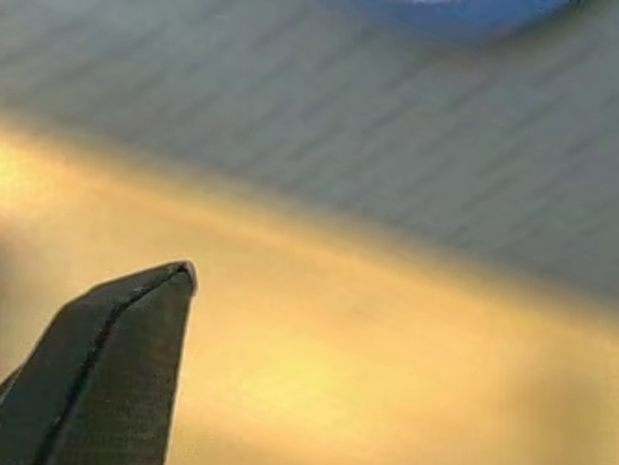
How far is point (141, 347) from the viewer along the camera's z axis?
8.5cm

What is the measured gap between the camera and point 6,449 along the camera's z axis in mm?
64

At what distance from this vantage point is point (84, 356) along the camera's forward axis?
0.239 feet

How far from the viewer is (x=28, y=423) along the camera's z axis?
66 millimetres

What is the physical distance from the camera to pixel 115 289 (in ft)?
0.288

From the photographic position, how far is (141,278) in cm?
9.2

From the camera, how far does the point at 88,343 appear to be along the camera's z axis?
0.245ft

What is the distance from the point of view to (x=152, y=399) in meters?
0.089
